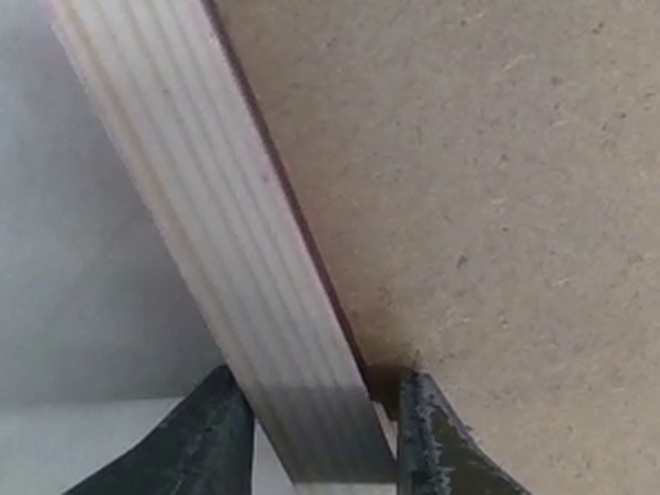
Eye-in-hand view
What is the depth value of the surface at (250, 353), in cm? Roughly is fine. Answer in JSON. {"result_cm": 14}
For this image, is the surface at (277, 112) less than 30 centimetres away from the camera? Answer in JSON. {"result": true}
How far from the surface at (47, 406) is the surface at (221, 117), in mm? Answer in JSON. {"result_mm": 57}
